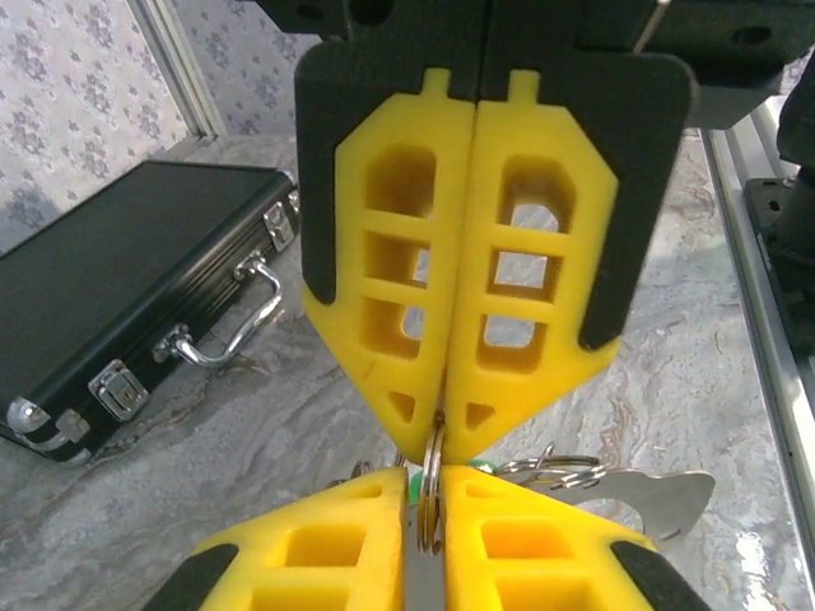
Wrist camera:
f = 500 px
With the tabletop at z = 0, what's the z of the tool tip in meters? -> 0.181 m
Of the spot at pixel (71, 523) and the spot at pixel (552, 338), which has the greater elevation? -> the spot at pixel (552, 338)
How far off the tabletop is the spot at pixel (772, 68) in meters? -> 0.230 m
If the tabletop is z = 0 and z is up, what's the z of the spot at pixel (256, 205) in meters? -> 0.061 m
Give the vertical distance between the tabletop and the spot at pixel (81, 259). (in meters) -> 0.066 m
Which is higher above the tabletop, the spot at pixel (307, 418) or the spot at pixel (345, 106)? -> the spot at pixel (345, 106)
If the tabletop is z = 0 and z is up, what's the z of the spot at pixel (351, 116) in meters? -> 0.242 m
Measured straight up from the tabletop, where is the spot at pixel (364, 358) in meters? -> 0.207 m
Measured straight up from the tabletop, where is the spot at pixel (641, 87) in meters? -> 0.243 m
